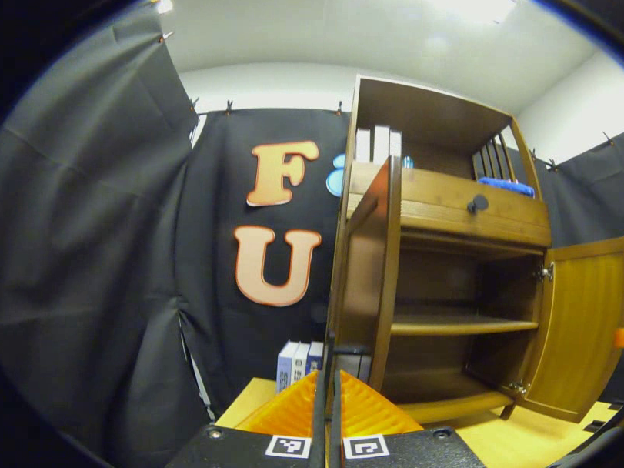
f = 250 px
The distance between the lens and the point at (495, 401) is 0.381 m.
The point at (479, 143) is at a depth of 0.812 m.
The point at (495, 409) has a depth from the camera of 0.391 m.
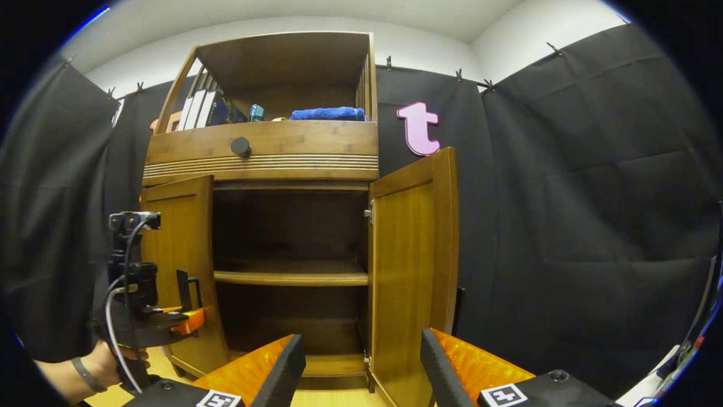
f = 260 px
The distance between the lens and the point at (240, 185) is 0.477 m.
The point at (491, 322) is at a depth of 0.883 m.
The point at (390, 306) has a depth from the camera of 0.383 m.
